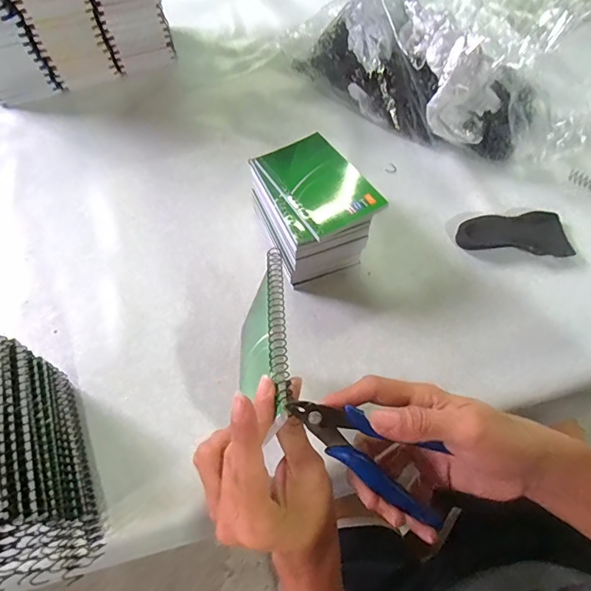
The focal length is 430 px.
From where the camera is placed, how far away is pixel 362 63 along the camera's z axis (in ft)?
1.841

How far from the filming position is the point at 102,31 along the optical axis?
2.008ft

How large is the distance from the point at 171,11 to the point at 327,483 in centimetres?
93.5

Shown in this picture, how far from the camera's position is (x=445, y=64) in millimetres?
464

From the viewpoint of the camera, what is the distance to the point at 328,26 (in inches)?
21.39

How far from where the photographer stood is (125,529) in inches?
13.15

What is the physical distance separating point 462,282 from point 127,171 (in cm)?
44.0

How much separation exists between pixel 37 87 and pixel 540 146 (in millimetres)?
693

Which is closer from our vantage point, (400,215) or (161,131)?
(400,215)

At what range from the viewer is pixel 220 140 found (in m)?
0.585

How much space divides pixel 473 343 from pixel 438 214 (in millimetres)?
169

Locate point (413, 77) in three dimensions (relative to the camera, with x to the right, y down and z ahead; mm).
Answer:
(137, -254, 498)

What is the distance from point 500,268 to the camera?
453 millimetres

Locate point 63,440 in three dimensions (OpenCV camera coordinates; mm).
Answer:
(-179, 112, 330)

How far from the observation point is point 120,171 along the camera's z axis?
1.852ft

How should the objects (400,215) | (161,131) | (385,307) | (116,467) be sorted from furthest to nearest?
(161,131)
(400,215)
(385,307)
(116,467)

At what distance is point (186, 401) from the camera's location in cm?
39.3

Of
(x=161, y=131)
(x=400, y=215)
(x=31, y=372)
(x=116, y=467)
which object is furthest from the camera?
(x=161, y=131)

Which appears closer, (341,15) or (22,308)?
(22,308)

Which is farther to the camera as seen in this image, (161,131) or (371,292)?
(161,131)

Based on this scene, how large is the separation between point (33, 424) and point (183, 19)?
0.826m

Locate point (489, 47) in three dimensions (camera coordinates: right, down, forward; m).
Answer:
(0.196, -0.251, 0.432)

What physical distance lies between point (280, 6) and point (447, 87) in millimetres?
472
